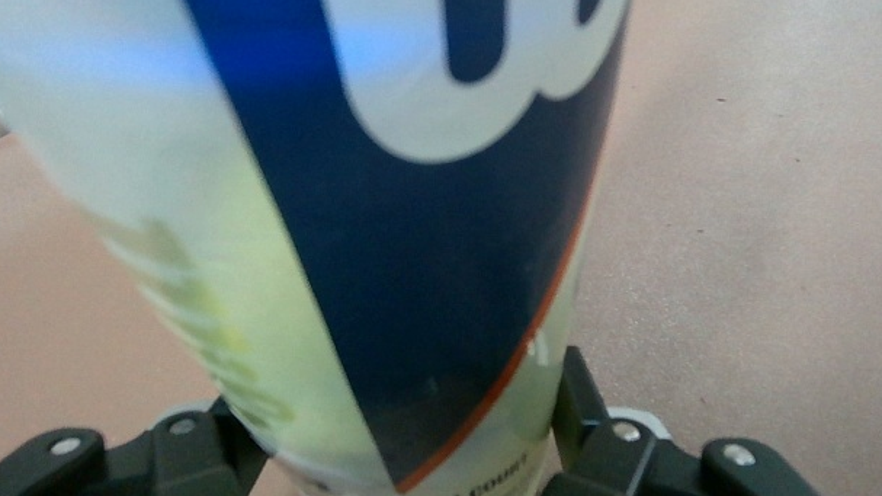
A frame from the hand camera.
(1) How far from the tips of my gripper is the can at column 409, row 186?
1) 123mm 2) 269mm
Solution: 1)
